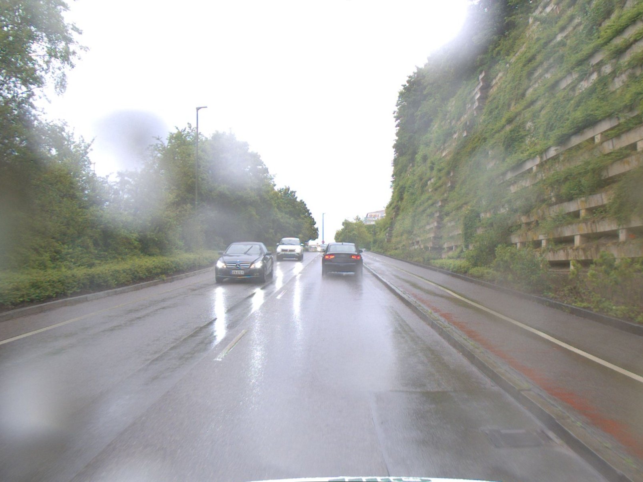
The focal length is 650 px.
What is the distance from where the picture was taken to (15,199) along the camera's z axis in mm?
15299

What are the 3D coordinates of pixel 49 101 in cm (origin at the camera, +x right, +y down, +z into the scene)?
(-645, -317, 1564)

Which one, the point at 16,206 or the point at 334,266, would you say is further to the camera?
the point at 334,266

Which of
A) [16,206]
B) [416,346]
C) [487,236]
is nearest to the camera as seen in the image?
[416,346]

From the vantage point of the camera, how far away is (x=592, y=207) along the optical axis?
50.9ft

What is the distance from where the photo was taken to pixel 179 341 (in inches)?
383

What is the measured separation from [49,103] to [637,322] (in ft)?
44.3

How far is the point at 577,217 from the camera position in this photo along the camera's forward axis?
15768 mm

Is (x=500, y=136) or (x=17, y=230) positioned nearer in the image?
(x=17, y=230)

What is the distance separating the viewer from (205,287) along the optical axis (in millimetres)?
19970

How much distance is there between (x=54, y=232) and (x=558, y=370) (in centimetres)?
1249

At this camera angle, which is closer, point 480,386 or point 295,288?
point 480,386

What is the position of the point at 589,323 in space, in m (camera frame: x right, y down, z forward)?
(4.45, 1.31, 10.61)

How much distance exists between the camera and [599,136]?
15.7m

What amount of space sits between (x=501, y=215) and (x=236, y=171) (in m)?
24.6

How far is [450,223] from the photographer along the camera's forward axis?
123 ft

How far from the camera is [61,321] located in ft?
38.8

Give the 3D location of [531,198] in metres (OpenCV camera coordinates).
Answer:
(6.41, -1.23, 19.56)

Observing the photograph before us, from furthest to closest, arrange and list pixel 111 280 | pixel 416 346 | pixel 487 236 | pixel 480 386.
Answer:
pixel 487 236, pixel 111 280, pixel 416 346, pixel 480 386

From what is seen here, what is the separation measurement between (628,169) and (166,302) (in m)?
10.8

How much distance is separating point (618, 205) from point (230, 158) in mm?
31774

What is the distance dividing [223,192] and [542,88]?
2559 cm

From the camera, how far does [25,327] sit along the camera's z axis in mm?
10921
